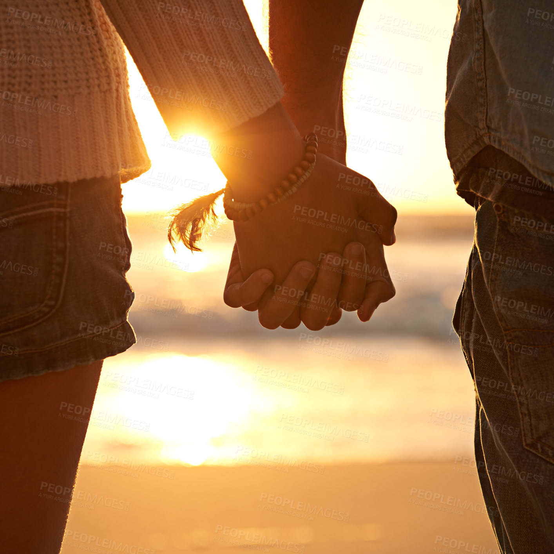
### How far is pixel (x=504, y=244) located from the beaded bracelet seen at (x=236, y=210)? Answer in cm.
17 centimeters

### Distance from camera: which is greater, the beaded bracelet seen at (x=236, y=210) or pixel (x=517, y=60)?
the beaded bracelet seen at (x=236, y=210)

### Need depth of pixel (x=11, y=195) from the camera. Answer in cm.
43 centimeters

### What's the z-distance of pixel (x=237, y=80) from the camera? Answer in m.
0.49 meters

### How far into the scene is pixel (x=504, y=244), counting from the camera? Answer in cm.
49 centimeters

